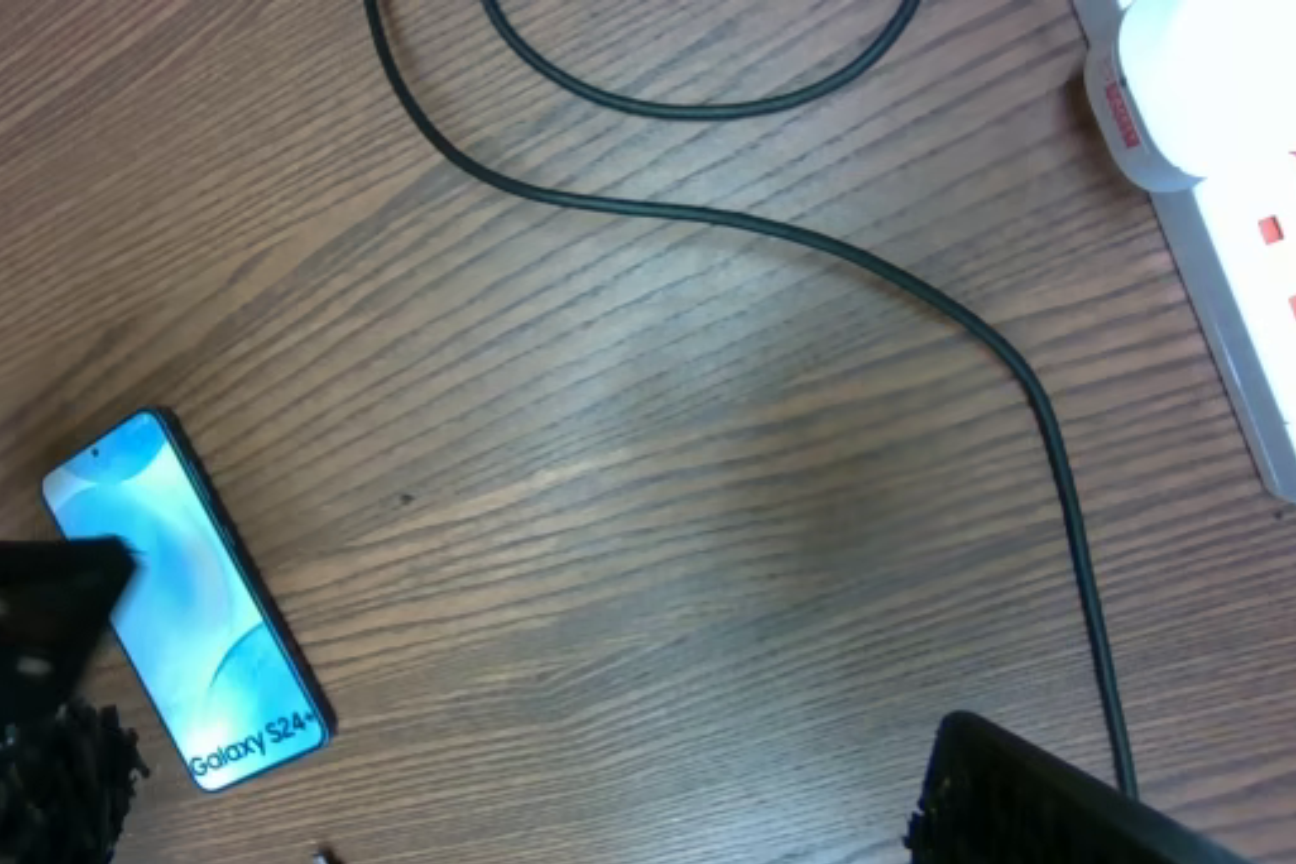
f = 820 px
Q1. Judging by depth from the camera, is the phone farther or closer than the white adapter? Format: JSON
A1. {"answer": "farther"}

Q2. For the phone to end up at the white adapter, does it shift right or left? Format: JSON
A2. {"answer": "right"}

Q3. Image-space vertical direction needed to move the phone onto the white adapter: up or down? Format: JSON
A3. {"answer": "up"}

